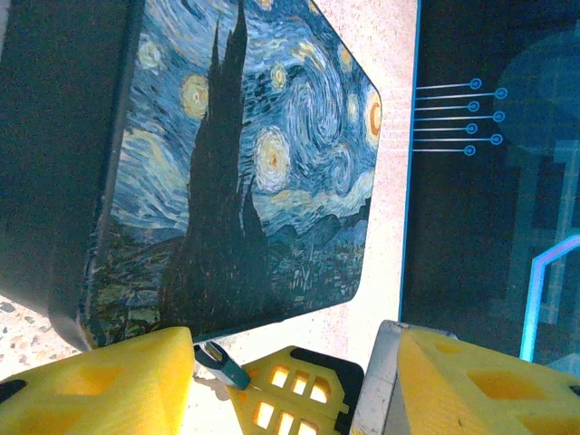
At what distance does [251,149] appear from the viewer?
0.114 m

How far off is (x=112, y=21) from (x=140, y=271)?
2.23 inches

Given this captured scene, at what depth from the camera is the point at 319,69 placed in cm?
14.6

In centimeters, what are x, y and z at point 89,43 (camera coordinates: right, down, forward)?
(-4.7, -4.0, 8.1)

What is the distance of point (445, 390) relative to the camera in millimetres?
66

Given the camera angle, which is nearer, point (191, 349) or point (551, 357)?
point (191, 349)

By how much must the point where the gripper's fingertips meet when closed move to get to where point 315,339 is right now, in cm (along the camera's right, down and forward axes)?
(2.4, 8.7, 25.6)

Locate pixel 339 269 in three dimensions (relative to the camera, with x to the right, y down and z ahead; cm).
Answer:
(2.6, 2.8, 18.7)

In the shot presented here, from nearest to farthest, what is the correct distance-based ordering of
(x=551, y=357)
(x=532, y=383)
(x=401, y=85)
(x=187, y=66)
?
(x=532, y=383) < (x=187, y=66) < (x=401, y=85) < (x=551, y=357)

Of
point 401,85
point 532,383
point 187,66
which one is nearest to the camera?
point 532,383

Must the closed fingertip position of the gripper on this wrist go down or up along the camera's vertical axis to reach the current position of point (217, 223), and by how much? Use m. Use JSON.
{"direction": "up", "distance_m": 0.032}

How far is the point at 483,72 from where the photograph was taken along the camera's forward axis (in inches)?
22.91

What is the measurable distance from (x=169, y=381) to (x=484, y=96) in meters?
0.662

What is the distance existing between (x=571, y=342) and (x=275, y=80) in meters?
0.689

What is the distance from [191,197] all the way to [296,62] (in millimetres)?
70

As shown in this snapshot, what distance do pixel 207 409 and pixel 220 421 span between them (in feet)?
0.069

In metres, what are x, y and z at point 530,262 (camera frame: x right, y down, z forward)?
(0.401, 0.076, 0.582)

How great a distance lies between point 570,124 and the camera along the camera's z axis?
1.743 feet

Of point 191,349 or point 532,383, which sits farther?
point 191,349

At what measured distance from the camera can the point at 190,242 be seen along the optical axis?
3.77 inches

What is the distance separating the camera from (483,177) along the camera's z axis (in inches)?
23.68

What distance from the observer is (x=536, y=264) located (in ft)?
1.895

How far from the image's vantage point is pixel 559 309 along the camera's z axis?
0.569m

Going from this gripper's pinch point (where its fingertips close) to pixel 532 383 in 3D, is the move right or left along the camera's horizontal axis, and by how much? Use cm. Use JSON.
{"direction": "right", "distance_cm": 4.3}

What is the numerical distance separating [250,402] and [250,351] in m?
0.085

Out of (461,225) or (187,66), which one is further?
(461,225)

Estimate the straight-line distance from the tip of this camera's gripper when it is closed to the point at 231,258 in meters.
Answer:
0.034
